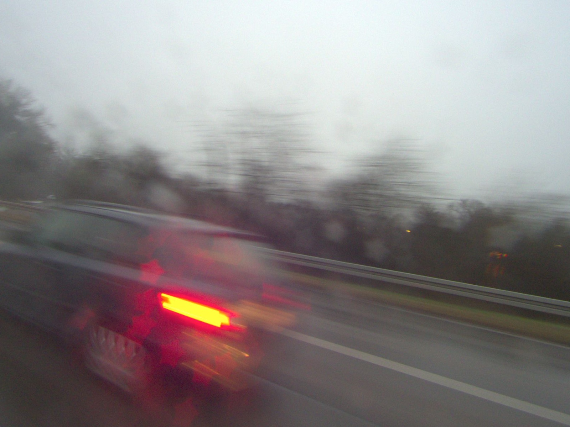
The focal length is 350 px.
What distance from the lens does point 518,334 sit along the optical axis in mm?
7327

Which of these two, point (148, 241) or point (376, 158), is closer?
point (148, 241)

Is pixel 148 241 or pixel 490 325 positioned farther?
pixel 490 325

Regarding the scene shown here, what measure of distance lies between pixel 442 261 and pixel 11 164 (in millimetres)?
73469

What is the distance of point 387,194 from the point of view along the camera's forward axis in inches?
746

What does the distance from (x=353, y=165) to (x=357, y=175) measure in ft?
12.7

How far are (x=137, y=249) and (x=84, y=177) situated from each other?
3201 cm

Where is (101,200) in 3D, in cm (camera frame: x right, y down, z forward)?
(-1654, -117, 3082)

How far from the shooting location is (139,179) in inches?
955

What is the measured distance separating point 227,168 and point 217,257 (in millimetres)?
19951

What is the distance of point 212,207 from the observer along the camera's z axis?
20.4 m

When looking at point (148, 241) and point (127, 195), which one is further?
point (127, 195)

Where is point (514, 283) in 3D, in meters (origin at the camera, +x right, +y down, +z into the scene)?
(9.49, 2.81, 15.05)

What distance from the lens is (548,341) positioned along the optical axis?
710 cm

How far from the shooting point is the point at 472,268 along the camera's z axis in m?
16.2

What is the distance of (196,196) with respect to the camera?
23464mm

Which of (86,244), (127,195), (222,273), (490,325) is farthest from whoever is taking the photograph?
(127,195)

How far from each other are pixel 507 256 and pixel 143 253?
16410 mm

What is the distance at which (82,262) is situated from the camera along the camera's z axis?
3.17m

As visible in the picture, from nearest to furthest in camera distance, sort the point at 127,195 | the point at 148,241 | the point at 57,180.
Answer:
the point at 148,241 → the point at 127,195 → the point at 57,180

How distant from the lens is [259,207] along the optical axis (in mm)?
24181

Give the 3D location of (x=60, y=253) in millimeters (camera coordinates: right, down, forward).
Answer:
(-1974, 341, 2984)

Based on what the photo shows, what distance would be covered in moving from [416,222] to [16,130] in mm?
58107
